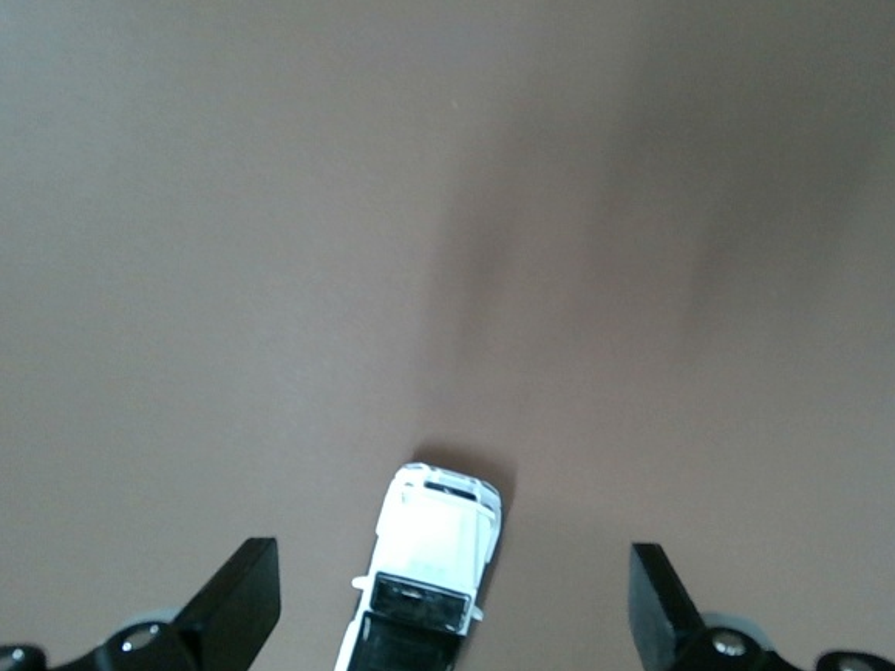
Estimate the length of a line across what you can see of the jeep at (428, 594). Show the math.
Actual span ≈ 5.3 cm
Edge pixels: (355, 578), (475, 605)
Span in pixels = √((475 - 355)² + (605 - 578)²) = 123 px
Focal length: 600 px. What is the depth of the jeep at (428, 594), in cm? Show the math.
Depth = focal length · actual span / span in pixels = 600 · 5.3 / 123 = 25.9 cm
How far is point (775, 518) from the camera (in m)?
0.28
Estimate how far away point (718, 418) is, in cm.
27.5
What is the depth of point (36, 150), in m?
0.25
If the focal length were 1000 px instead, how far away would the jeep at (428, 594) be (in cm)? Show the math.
Depth = focal length · actual span / span in pixels = 1000 · 5.3 / 123 = 43.1 cm
